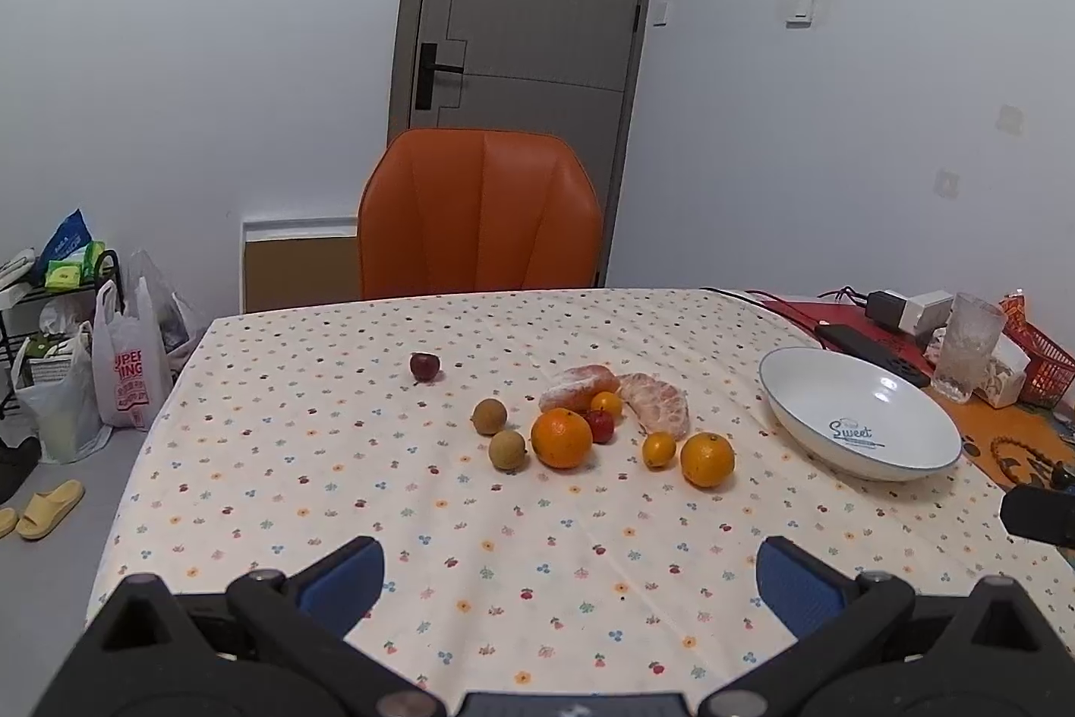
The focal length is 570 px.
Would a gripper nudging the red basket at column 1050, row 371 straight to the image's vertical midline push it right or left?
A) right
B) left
B)

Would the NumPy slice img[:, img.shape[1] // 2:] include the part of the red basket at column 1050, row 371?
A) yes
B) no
A)

